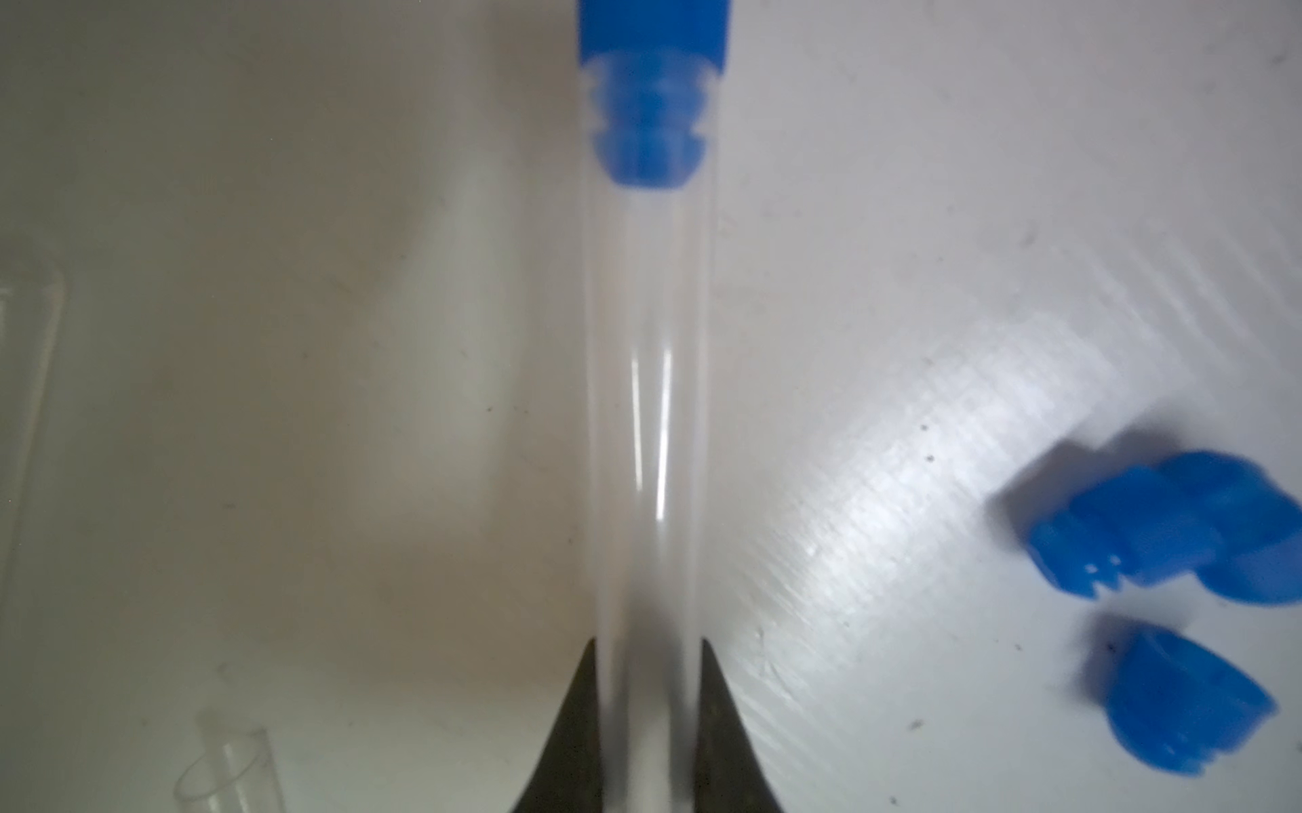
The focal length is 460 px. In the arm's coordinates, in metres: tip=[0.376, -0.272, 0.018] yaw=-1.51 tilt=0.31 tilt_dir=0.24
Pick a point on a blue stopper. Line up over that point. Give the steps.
Blue stopper: at (1168, 503)
Spot straight below the gripper: (650, 662)
Gap right in the picture ≈ 0.084 m
Gap up in the picture ≈ 0.039 m
Picture right, in the arm's axes = (cos(yaw), sin(yaw)) = (cos(-1.51), sin(-1.51)) = (0.061, -0.998)
Picture up, in the arm's axes = (-sin(yaw), cos(yaw)) = (0.998, 0.061)
Move = gap right × picture right + gap up × picture up = 0.084 × (0.061, -0.998) + 0.039 × (0.998, 0.061) = (0.044, -0.081) m
New position = tip + move = (0.376, -0.272) + (0.044, -0.081) = (0.420, -0.353) m
Length of the move = √(0.044² + (-0.081)²) = 0.092 m
Lined up already (within 0.02 m)? 0.092 ≥ 0.02, so no
